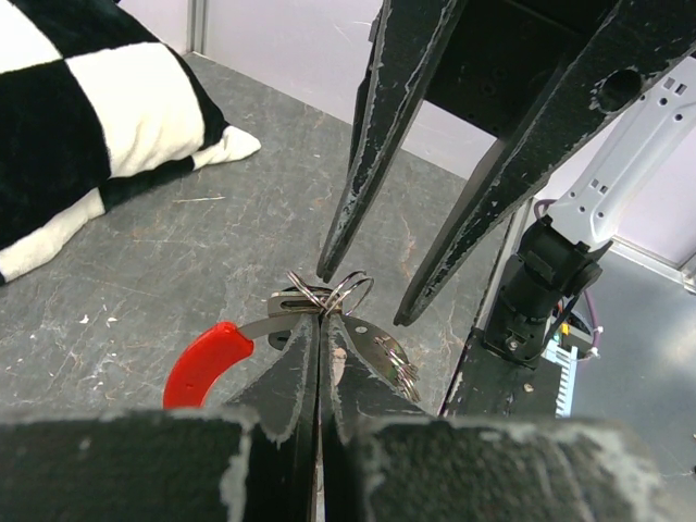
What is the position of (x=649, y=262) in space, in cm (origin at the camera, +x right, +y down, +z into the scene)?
(50.3, 0.3, 80.4)

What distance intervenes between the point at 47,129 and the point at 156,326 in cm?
21.9

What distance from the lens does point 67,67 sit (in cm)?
46.7

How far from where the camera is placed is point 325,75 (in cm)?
90.1

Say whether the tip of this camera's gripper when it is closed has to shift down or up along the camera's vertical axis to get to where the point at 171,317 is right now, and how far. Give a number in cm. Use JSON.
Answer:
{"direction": "down", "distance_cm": 3.9}

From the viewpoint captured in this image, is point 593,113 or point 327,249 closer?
point 593,113

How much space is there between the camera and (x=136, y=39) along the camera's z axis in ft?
1.80

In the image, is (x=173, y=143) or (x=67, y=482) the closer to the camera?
(x=67, y=482)

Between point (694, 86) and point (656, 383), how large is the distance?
1.233ft

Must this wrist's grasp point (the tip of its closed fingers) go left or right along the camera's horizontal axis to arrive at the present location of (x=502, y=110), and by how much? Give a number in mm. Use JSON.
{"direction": "right", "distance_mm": 60}

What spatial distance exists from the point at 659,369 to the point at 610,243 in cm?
22.6

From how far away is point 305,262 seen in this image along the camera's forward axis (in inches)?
23.29

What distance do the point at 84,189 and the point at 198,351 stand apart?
1.368 ft

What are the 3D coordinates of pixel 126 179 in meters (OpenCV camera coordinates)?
(-0.273, -0.100, 0.565)

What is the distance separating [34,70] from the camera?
0.44 meters

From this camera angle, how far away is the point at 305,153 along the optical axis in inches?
30.52

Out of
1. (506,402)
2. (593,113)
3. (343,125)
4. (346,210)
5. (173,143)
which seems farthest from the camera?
(343,125)

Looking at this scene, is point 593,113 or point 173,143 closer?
point 593,113

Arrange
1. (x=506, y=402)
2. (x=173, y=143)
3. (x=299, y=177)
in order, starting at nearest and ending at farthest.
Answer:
(x=506, y=402), (x=173, y=143), (x=299, y=177)

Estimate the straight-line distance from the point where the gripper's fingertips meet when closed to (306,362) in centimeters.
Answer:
4.9

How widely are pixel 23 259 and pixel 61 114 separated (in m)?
0.15

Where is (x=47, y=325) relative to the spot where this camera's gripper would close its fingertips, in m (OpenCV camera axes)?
(-0.281, 0.043, 0.287)

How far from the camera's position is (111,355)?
43.3cm

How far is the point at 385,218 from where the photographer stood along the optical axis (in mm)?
707

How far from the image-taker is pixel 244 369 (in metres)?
0.46

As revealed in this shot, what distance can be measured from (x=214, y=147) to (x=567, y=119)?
617 mm

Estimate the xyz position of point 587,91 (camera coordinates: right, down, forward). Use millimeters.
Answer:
(56, -39, 112)
